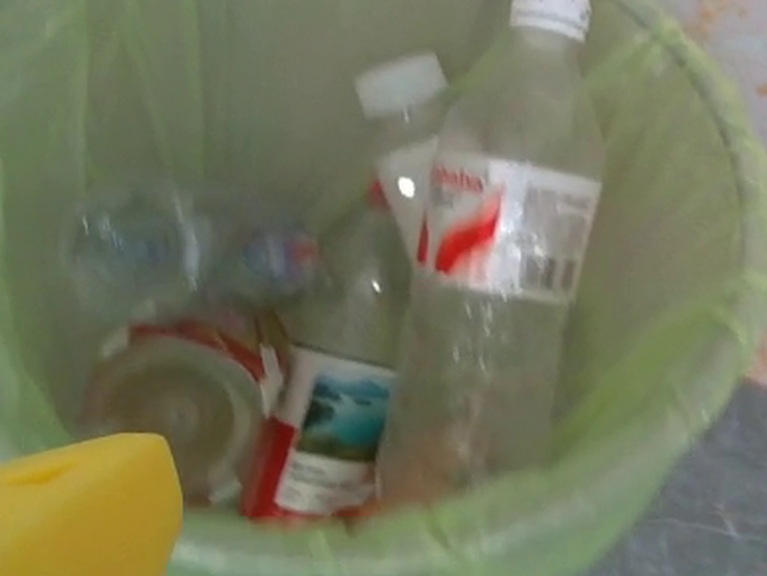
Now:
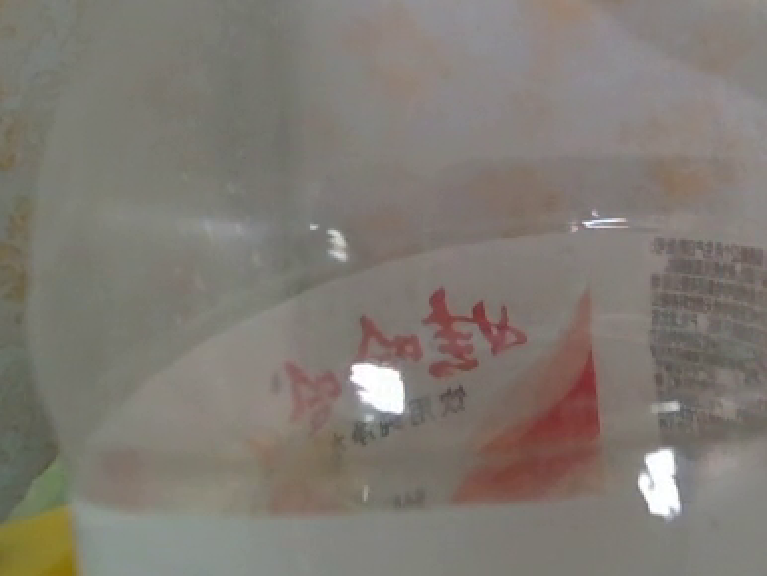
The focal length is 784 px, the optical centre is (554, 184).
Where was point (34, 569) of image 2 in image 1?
on the gripper
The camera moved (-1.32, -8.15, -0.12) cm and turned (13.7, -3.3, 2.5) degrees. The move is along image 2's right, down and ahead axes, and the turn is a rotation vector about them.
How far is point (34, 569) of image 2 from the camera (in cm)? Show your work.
Same point in image 1: it moves with the camera, so can't triangulate
Depth by eye: about 6.2 cm
